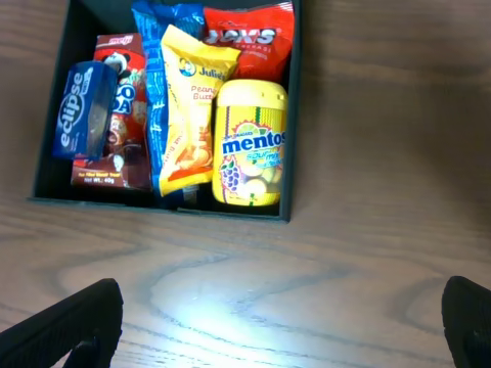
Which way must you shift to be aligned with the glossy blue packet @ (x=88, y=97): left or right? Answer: left
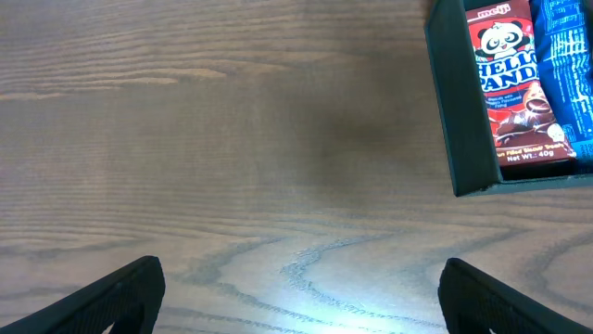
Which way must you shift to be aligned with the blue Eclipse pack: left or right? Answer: right
